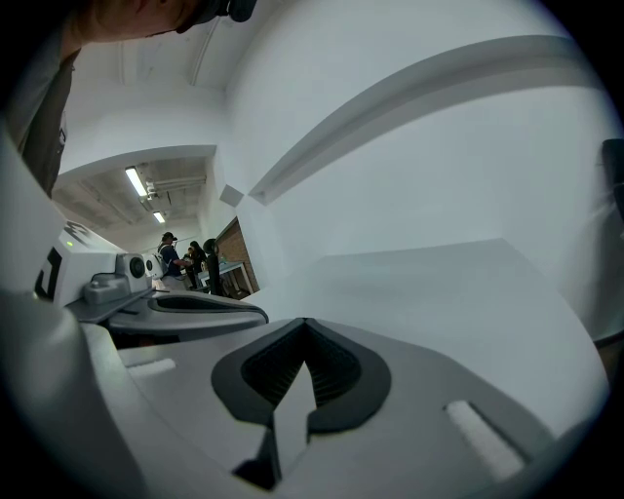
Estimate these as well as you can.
- Say how much deeper pixel (305,261) sits than pixel (391,314). (in centimeters) Tell me briefly.
- I'd say 91.1 cm.
- Order pixel (402,270) and pixel (407,310) by distance to the camera: which is closest? Tell me briefly.
- Going with pixel (407,310).
- Tell me the distance between pixel (291,216) and pixel (402,270). (in centimeters) Tell me briefly.
- About 89.9 cm apart.
- what's the gap in depth from pixel (436,168) to pixel (291,216)
(in centimeters) Tell me briefly.
- Something like 71.0 cm.
- depth from camera for pixel (295,244)
(in centimeters) Tell me briefly.
- I'd estimate 121.3 cm.
- Estimate the true distance between pixel (305,261) and pixel (407,310). (in centimeters) Tell me briefly.
- About 95.7 cm.
